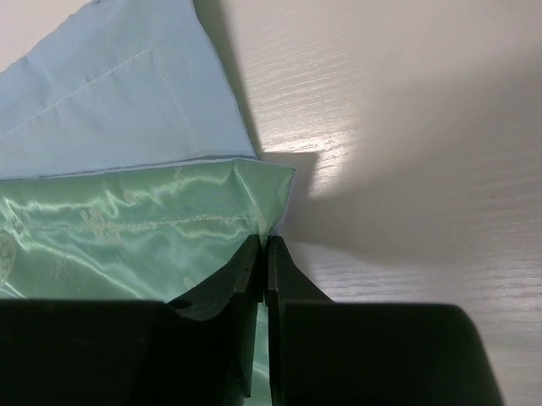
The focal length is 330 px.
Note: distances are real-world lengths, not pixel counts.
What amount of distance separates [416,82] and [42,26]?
0.190 m

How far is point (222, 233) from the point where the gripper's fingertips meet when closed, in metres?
0.026

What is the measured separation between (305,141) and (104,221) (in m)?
0.131

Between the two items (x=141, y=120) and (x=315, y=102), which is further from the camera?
(x=141, y=120)

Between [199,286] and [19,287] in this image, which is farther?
[19,287]

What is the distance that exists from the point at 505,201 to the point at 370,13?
0.265 feet

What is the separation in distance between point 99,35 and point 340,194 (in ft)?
0.462

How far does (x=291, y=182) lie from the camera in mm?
144

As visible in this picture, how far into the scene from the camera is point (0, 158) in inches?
8.72

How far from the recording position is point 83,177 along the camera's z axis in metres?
0.195

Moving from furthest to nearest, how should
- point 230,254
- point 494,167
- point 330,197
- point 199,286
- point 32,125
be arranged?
point 32,125 > point 230,254 > point 330,197 > point 494,167 > point 199,286

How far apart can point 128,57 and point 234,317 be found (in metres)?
0.147

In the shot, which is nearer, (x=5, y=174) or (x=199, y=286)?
(x=199, y=286)

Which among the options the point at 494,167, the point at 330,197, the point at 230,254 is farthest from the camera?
the point at 230,254

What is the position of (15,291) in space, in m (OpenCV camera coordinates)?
(-0.193, 0.067, 0.241)

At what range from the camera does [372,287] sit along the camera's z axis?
0.145 m

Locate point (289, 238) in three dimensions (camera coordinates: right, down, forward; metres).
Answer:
(0.005, 0.018, 0.154)

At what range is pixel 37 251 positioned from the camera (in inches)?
9.05

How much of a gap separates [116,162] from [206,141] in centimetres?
6.2

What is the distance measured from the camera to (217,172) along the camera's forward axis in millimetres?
155

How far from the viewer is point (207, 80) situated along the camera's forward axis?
14.6 centimetres

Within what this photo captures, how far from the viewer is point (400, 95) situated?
0.118 m

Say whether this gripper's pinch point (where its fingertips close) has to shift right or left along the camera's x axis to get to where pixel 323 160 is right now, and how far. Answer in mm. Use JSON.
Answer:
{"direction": "right", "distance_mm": 24}

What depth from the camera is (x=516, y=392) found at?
0.133 metres

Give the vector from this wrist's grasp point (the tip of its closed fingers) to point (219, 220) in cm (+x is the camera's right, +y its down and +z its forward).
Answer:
(-2.3, -0.9, 1.4)

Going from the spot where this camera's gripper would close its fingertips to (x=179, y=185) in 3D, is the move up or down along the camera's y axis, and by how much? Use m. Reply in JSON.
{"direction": "up", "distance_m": 0.026}

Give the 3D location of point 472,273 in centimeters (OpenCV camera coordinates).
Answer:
(7.4, 2.8, 12.7)
